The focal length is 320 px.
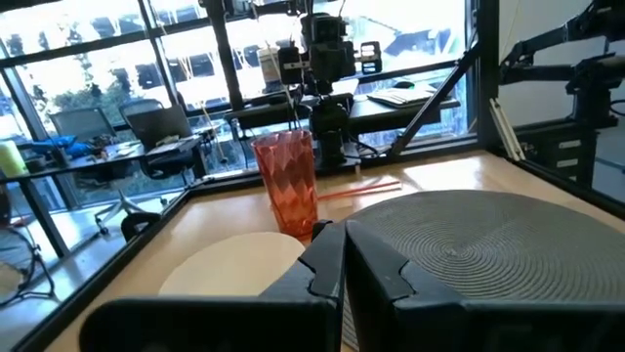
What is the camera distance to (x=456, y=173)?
2.102 ft

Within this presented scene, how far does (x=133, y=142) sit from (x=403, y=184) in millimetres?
2508

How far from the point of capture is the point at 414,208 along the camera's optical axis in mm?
527

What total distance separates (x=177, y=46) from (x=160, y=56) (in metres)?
0.194

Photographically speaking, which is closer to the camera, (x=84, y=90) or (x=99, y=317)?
(x=99, y=317)

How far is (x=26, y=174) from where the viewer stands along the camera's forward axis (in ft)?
6.786

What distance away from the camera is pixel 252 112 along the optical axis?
112.0 cm

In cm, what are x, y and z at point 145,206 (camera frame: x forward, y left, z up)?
(318.8, 173.0, -28.1)

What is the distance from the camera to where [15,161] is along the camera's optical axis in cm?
204.9

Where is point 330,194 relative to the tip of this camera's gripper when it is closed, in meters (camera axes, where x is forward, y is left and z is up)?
(0.553, -0.021, -0.012)

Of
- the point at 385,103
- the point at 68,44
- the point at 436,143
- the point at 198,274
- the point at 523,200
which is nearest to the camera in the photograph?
the point at 198,274

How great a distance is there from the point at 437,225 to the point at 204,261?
0.329 metres

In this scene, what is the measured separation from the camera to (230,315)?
0.111 feet

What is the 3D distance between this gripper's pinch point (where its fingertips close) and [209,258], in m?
0.332

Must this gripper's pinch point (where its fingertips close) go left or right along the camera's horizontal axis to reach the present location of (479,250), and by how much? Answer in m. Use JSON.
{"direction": "right", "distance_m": 0.194}

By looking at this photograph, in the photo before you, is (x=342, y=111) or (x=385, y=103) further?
(x=385, y=103)

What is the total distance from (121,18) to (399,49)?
2.802 meters

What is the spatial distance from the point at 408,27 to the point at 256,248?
3424 millimetres

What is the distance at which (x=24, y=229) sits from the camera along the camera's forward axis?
9.396 feet

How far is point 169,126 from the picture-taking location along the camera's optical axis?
89.14 inches

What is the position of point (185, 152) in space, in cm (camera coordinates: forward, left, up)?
(265.0, 109.7, 22.7)

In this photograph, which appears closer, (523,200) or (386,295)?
(386,295)

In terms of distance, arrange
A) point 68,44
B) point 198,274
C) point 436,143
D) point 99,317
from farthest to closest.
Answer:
point 68,44, point 436,143, point 198,274, point 99,317

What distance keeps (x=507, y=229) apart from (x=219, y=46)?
1066 millimetres

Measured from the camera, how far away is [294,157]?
47.0cm

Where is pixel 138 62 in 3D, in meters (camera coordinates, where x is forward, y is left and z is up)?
(3.176, 1.798, 1.185)

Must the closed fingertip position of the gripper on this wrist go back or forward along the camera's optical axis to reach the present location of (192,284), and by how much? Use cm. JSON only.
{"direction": "forward", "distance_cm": 26.1}
